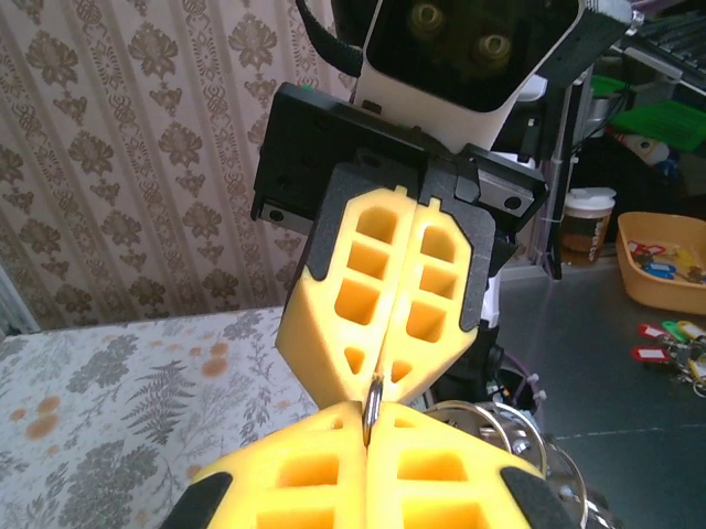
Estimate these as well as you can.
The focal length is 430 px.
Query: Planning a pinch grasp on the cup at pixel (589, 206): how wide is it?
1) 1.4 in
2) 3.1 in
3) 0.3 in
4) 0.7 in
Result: 2)
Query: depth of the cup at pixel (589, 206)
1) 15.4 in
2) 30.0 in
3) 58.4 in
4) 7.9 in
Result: 2)
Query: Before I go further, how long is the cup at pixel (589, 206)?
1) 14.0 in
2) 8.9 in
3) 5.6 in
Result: 3)
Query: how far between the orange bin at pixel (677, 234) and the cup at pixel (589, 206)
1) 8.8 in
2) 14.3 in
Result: 1)
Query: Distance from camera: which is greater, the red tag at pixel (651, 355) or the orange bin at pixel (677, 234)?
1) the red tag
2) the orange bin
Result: 2)
